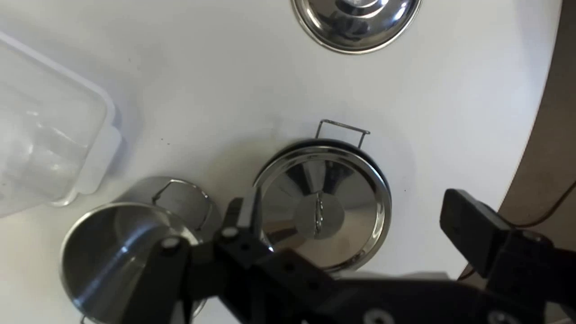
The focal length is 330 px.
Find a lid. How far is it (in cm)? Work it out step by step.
Location: (354, 26)
Edges: (302, 26), (407, 26)
Apparent span = 407 - 302 = 105 px
Actual span ≈ 7.5 cm
Distance = focal length × actual span / apparent span = 330 × 7.5 / 105 = 23.6 cm
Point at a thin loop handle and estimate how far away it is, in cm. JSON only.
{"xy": [365, 132], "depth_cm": 25.5}
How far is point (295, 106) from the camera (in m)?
0.251
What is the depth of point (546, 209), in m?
1.139
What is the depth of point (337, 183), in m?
0.231
